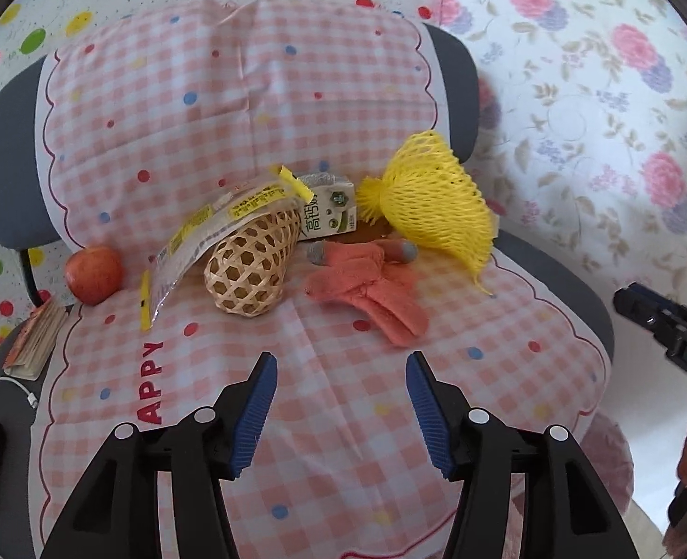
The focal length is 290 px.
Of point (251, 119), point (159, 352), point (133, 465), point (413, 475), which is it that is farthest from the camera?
point (251, 119)

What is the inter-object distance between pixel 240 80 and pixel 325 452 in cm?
35.6

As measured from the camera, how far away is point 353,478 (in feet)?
0.460

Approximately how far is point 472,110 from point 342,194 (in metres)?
0.296

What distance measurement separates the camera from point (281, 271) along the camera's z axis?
242mm

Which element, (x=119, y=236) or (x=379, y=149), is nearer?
(x=119, y=236)

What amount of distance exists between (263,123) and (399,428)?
32.6 cm

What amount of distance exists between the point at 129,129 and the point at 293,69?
20.0cm

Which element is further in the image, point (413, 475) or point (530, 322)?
point (530, 322)

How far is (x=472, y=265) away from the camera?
31.8cm

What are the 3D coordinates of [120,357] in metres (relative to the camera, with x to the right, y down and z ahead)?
(-0.202, 0.069, 0.198)

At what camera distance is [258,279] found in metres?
0.225

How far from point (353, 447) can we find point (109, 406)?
191 mm

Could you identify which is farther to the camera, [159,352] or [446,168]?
[446,168]

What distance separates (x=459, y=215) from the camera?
0.934 ft

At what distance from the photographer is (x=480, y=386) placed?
0.199 meters

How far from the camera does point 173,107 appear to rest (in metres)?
0.227

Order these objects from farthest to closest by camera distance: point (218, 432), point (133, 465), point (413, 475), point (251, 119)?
1. point (251, 119)
2. point (413, 475)
3. point (218, 432)
4. point (133, 465)

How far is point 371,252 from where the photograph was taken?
263 mm

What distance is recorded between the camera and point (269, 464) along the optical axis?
5.43 inches

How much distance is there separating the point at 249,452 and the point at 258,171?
31.6cm

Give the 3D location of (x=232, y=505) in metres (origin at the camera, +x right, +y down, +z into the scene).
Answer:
(-0.061, 0.125, 0.116)

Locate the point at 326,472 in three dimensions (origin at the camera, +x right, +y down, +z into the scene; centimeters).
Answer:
(-1.0, 11.2, 14.2)
